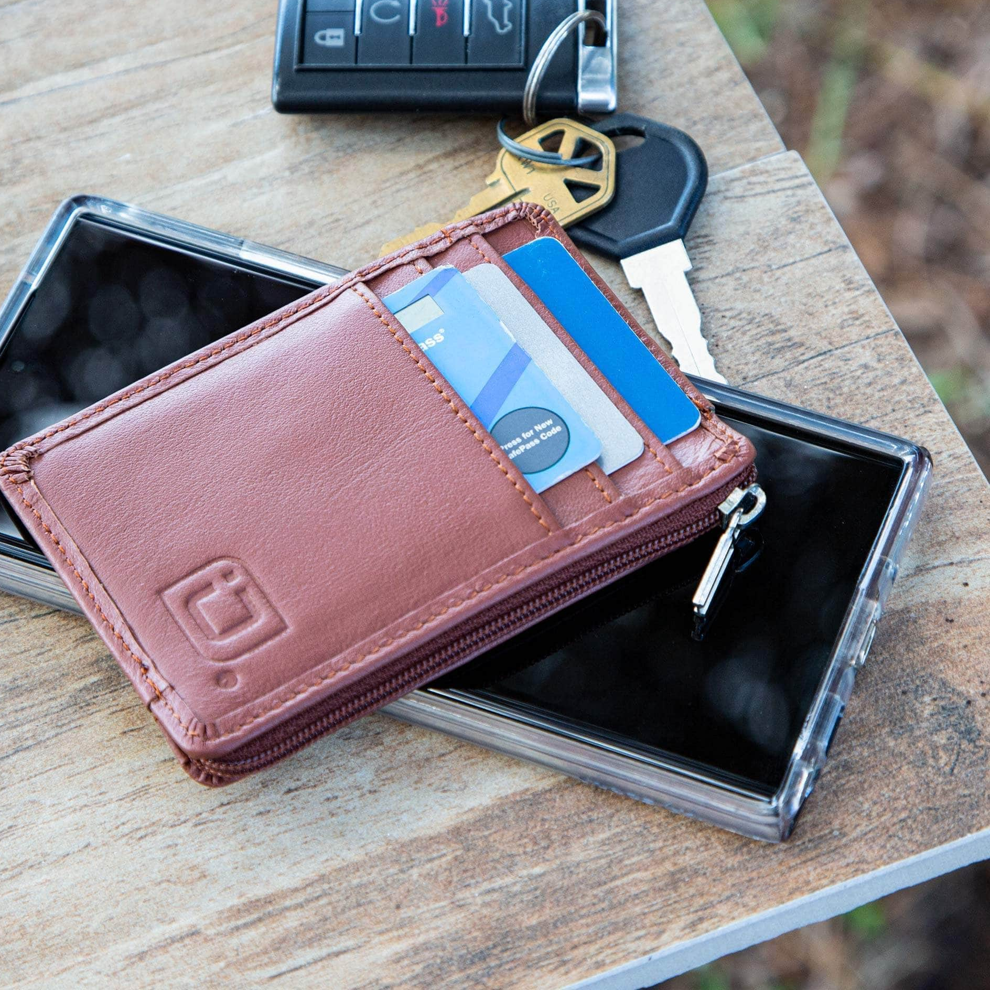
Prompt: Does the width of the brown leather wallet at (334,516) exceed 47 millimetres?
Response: Yes

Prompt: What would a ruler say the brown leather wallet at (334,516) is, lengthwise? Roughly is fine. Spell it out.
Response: One hundred fifteen millimetres

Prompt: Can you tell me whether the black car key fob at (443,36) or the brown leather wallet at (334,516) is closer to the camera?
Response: The brown leather wallet

